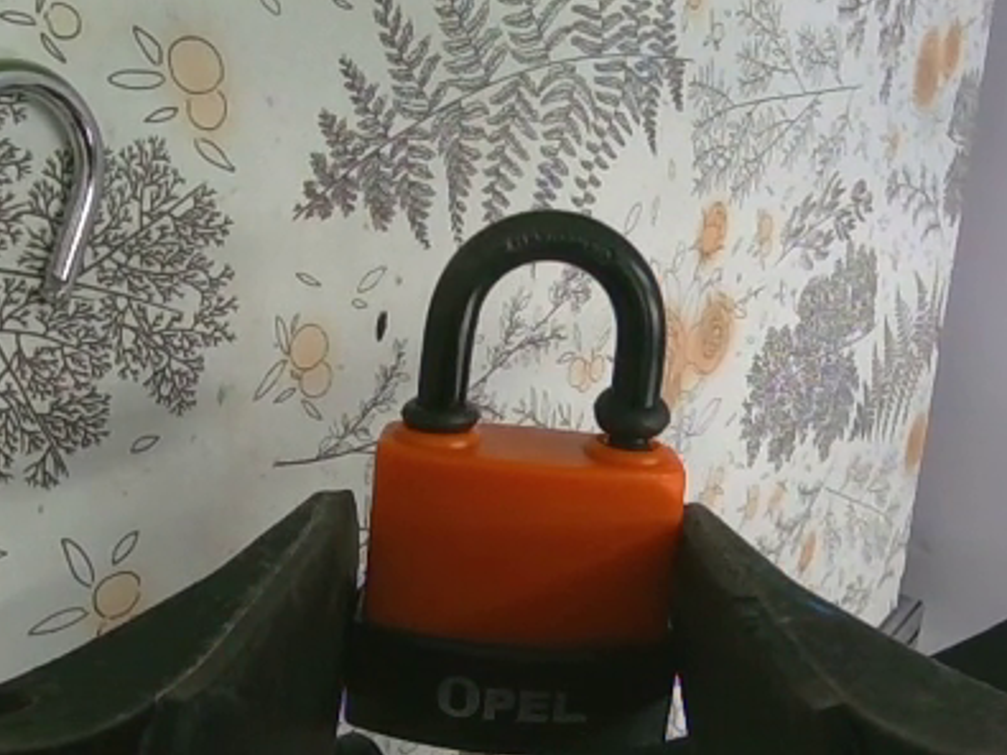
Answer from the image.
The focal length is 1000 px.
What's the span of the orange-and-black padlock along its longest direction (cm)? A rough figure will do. The maximum extent of the orange-and-black padlock is roughly 7cm.
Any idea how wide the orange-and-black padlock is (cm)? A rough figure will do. The span of the orange-and-black padlock from edge to edge is 4cm.
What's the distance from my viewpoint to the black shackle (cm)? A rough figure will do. The range from the camera to the black shackle is 13cm.
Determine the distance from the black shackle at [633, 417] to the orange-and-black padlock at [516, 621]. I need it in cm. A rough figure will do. distance from the black shackle at [633, 417] to the orange-and-black padlock at [516, 621] is roughly 3cm
